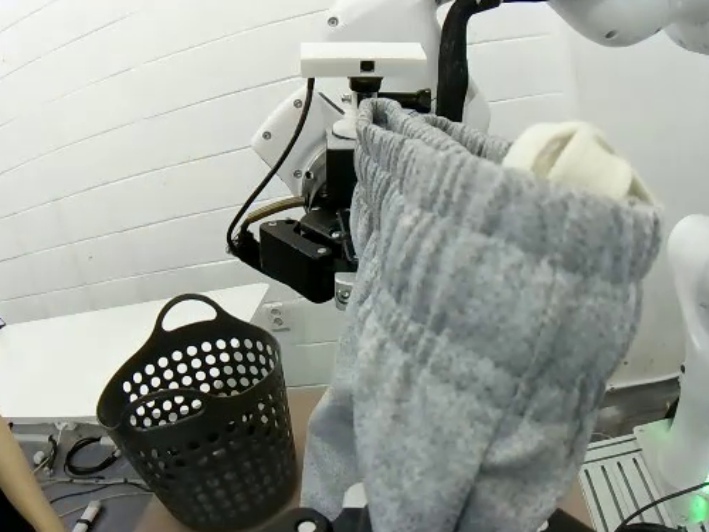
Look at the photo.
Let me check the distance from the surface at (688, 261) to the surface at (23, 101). 2258 mm.
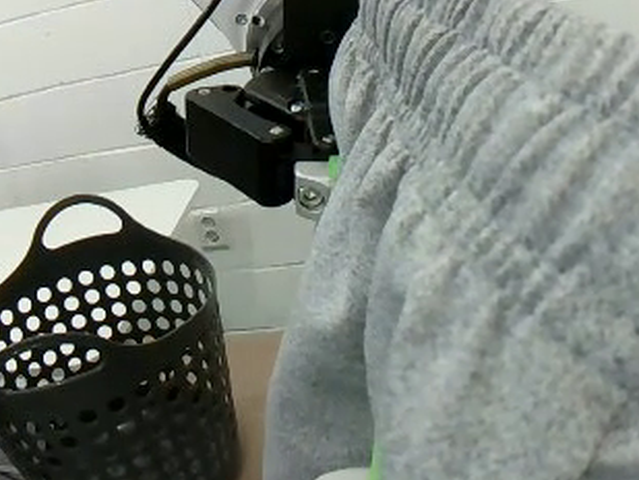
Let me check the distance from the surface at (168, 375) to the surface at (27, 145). 1545 mm.
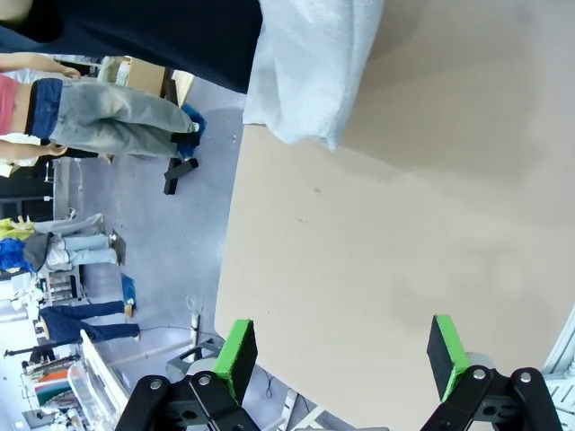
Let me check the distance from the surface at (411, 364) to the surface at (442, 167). 277 mm.
